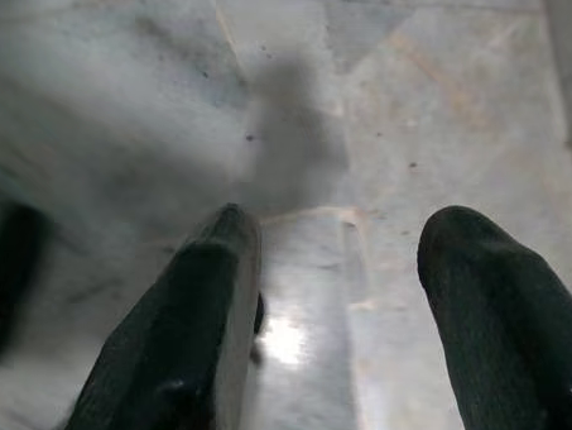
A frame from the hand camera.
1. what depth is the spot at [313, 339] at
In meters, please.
~0.644 m
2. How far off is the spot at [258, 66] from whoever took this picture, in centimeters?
~66.2 cm
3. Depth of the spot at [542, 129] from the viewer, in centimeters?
~66.4 cm
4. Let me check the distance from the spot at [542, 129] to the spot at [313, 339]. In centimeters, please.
~40.4 cm
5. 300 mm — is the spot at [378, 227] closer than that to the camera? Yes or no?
no
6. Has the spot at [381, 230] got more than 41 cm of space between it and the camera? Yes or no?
yes
